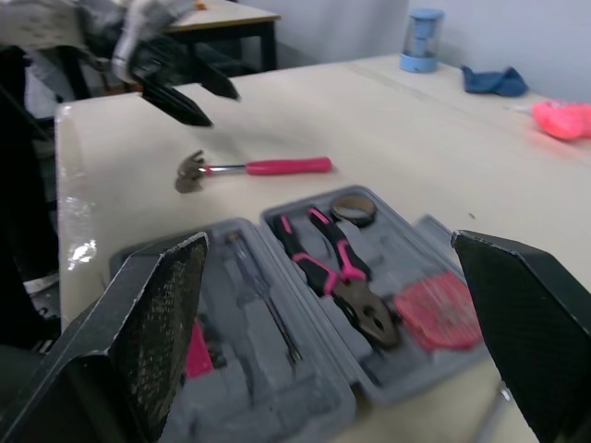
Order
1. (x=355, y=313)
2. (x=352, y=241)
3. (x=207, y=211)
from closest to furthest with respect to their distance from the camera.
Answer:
(x=355, y=313)
(x=352, y=241)
(x=207, y=211)

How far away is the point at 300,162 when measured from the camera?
422mm

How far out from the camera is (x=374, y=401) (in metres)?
0.201

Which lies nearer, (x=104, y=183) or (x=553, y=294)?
(x=553, y=294)

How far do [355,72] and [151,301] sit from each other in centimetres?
81.8

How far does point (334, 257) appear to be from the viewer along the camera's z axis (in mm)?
297

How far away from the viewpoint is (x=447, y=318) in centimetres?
24.2

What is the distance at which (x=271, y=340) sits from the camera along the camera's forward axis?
23.5cm

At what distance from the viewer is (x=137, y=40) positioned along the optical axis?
13.40 inches

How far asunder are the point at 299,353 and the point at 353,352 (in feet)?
0.110

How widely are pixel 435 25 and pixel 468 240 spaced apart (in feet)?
2.486

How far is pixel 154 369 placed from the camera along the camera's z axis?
0.066 m

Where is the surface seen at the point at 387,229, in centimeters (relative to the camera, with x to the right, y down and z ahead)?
(8.3, 0.7, 32.9)

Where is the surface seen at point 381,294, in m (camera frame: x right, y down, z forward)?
(0.062, 0.054, 0.264)

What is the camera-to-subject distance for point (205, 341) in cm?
23.1

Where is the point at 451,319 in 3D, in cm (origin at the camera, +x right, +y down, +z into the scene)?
(10.4, 6.6, 24.2)

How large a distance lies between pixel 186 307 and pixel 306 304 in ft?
0.586

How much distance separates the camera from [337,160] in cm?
46.4

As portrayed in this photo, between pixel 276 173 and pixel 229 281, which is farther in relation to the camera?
pixel 276 173

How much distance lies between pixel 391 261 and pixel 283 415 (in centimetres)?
14.9

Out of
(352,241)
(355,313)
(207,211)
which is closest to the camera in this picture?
(355,313)

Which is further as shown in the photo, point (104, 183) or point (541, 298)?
point (104, 183)

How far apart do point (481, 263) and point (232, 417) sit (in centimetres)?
16.8
